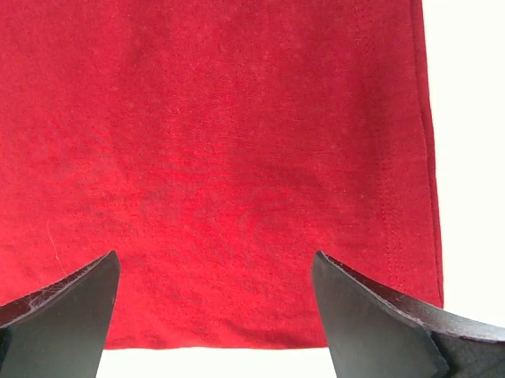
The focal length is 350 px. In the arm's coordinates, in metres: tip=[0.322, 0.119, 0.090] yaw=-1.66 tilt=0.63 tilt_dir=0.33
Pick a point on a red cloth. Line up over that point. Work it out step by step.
Red cloth: at (215, 141)
Spot straight below the gripper: (250, 212)
Gap right in the image ≈ -0.023 m
Gap up in the image ≈ 0.044 m
Image right, in the arm's axes = (cos(yaw), sin(yaw)) = (cos(-1.66), sin(-1.66)) = (-0.089, -0.996)
Image up, in the arm's axes = (-sin(yaw), cos(yaw)) = (0.996, -0.089)
Move = gap right * image right + gap up * image up = -0.023 * (-0.089, -0.996) + 0.044 * (0.996, -0.089) = (0.046, 0.019) m
Target = tip + move = (0.322, 0.119) + (0.046, 0.019) = (0.368, 0.138) m
Length of the move = sqrt(0.046^2 + 0.019^2) = 0.050 m
Lined up before the move (within 0.02 m)? 0.050 >= 0.02, so no
